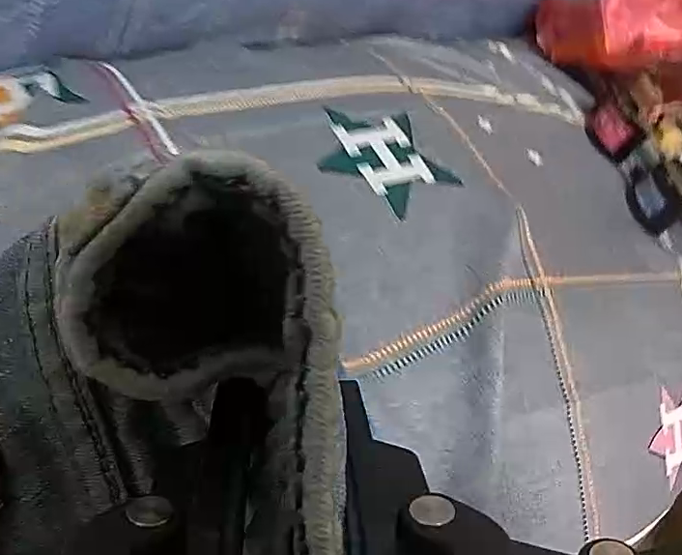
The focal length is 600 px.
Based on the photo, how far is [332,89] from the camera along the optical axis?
0.442 meters

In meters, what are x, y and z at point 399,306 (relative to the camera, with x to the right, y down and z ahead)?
(0.034, 0.017, 0.346)

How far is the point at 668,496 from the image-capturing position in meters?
0.422

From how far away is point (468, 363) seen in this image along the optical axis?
1.138 feet

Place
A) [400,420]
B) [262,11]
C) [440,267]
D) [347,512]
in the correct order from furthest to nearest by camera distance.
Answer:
[262,11]
[440,267]
[400,420]
[347,512]

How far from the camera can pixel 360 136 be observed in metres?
0.417

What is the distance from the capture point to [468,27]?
0.604m

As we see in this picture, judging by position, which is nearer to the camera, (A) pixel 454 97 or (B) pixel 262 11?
(B) pixel 262 11

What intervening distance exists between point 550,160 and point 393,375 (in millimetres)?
301

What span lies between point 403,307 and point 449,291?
0.130ft

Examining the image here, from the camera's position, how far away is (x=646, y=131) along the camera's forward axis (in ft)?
1.791

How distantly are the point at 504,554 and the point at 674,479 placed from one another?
469 mm

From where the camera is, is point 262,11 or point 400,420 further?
point 262,11

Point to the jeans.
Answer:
(188,336)

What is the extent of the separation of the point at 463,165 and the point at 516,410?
192 mm

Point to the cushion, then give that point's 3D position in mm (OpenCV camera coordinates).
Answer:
[478, 356], at (84, 48, 354)

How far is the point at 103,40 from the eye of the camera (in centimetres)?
37.8

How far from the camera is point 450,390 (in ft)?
1.089

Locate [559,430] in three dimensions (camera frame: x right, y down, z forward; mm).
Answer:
(146, 102, 367)
